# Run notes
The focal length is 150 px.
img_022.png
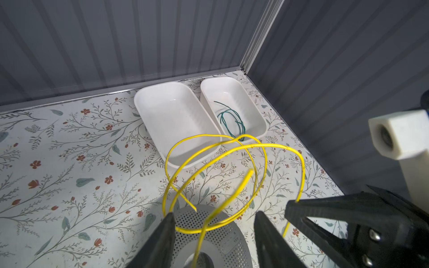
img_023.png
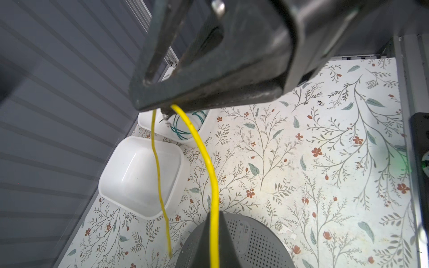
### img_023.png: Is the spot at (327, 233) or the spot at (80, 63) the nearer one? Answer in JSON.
{"answer": "spot at (327, 233)"}

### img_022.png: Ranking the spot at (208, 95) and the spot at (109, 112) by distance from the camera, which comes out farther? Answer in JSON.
{"answer": "spot at (208, 95)"}

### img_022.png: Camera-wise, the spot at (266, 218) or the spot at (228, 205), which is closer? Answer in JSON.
{"answer": "spot at (266, 218)"}

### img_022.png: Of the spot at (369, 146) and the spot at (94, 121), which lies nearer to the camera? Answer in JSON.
{"answer": "spot at (94, 121)"}

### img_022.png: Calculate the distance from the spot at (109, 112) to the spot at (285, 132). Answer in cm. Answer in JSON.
{"answer_cm": 59.0}

